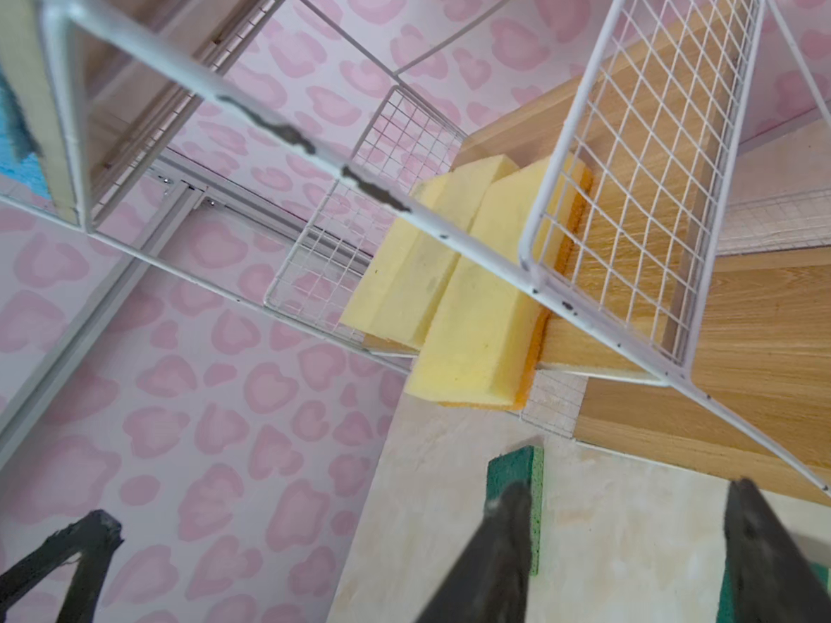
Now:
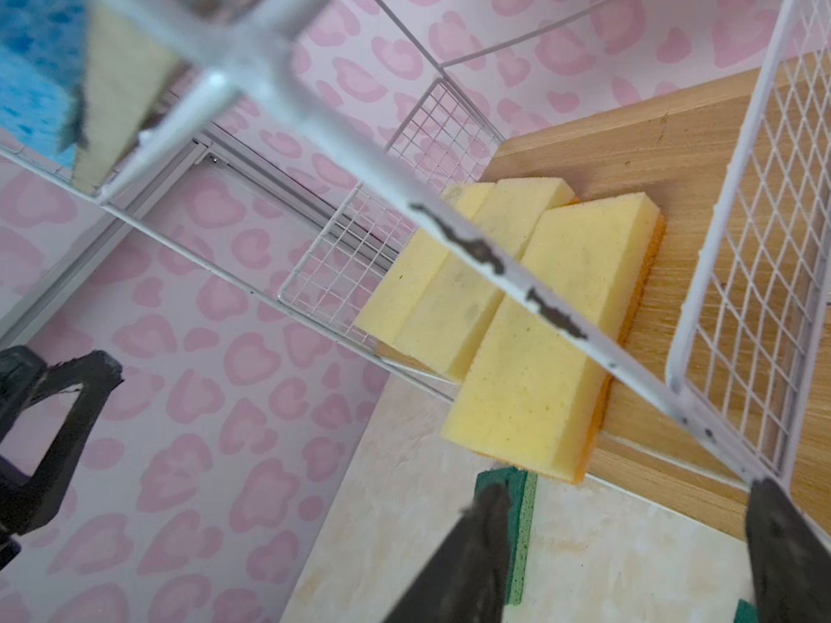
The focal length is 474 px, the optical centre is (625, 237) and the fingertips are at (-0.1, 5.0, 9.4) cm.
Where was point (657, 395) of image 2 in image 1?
[508, 271]
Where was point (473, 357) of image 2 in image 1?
[431, 321]
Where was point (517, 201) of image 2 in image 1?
[469, 182]
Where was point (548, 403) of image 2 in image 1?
[487, 341]
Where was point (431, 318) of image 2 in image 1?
[399, 299]
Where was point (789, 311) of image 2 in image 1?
[681, 224]
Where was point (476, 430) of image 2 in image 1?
[432, 379]
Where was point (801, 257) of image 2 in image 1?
[691, 176]
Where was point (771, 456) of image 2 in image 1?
[670, 348]
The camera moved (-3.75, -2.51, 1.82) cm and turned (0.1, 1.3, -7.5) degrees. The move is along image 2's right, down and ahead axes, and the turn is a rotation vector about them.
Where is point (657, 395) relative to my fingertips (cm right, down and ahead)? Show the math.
In image 1: (508, 271)
Lens distortion: small
Without the rotation = (508, 271) rotated by (-0.1, -1.3, 7.5) degrees = (493, 256)
Parallax in x = 493 - 657 = -164 px
Pixels from centre = 493 - 625 = -132 px
Depth = (focal length * move right - pixels from centre * move ahead) / parallax = (474 * (-3.75) - (-132) * 1.82) / (-164) = (-1777.5 - (-240.24)) / (-164) = -1537.26 / (-164) = 9.4 cm
Right of the camera: about 0.6 cm
Down from the camera: about 2.9 cm
Offset = (right, down, depth) - fingertips = (0.6, 2.9, 9.4) - (-0.1, 5.0, 9.4) = (0.7, -2.1, 0.0) cm
Between the fingers? no
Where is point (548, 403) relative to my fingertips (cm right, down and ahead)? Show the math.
In image 1: (487, 341)
Lens distortion: small
Without the rotation = (487, 341) rotated by (-0.1, -1.3, 7.5) degrees = (463, 323)
Parallax in x = 463 - 548 = -85 px
Pixels from centre = 463 - 625 = -162 px
Depth = (focal length * move right - pixels from centre * move ahead) / parallax = (474 * (-3.75) - (-162) * 1.82) / (-85) = (-1777.5 - (-294.84)) / (-85) = -1482.66 / (-85) = 17.4 cm
Right of the camera: about -2.8 cm
Down from the camera: about 5.7 cm
Offset = (right, down, depth) - fingertips = (-2.8, 5.7, 17.4) - (-0.1, 5.0, 9.4) = (-2.7, 0.7, 8.0) cm
Between the fingers? no
